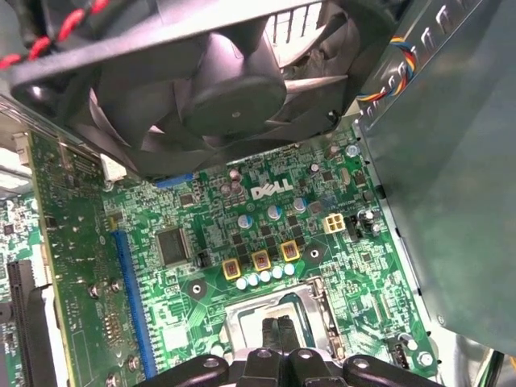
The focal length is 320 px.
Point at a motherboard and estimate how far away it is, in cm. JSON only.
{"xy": [171, 270], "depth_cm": 19.8}
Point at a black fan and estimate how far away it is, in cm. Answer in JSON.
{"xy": [192, 90], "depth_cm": 9.7}
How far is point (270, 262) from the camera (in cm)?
19.5
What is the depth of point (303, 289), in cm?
19.0
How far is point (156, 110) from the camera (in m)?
0.11
